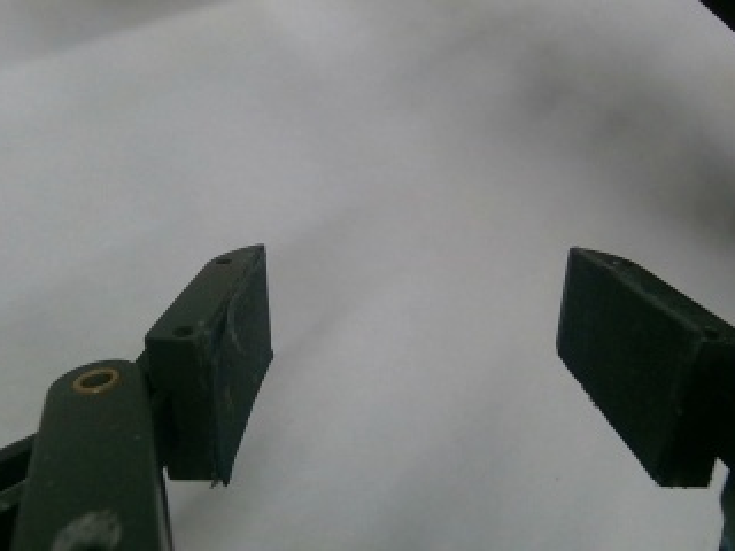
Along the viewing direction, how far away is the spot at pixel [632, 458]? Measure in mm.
~190 mm

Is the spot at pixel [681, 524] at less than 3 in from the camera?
Nope

